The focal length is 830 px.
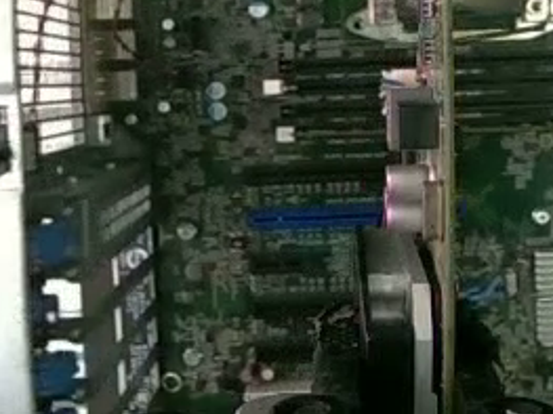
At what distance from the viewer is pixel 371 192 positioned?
38.4 cm

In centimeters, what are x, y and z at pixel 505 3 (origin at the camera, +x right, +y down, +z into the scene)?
(10.5, -9.4, 36.5)

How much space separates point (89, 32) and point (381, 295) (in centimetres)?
25.2

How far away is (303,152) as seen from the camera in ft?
1.26

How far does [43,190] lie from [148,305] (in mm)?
109

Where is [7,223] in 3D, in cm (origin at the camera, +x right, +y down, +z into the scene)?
(-7.5, 0.4, 24.3)

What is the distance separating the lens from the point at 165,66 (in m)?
0.38

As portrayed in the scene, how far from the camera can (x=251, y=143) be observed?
1.265 ft

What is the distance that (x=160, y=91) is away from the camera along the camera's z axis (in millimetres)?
382

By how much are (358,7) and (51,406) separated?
0.21m

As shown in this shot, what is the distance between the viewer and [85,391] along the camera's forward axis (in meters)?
0.29

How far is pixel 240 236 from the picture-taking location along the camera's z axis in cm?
39.0

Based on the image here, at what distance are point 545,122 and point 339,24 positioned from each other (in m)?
0.11

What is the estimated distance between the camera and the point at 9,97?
0.783 feet

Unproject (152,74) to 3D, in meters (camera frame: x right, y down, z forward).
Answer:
(-0.056, -0.061, 0.380)

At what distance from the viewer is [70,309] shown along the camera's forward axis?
28.9cm
